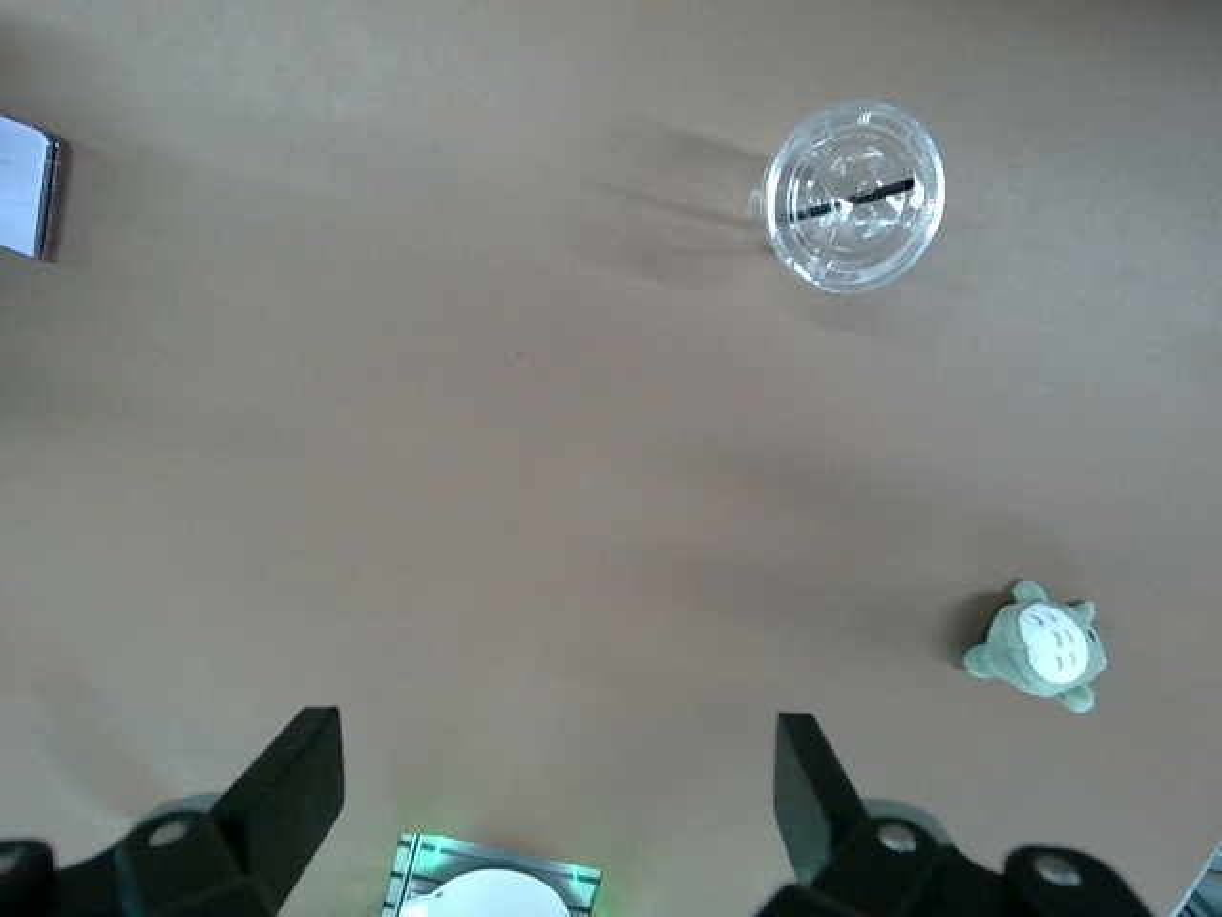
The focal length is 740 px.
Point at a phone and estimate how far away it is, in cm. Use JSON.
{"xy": [41, 144], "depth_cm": 49.1}
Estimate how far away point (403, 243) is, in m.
0.527
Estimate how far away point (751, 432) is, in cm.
57.5
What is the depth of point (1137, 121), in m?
0.518
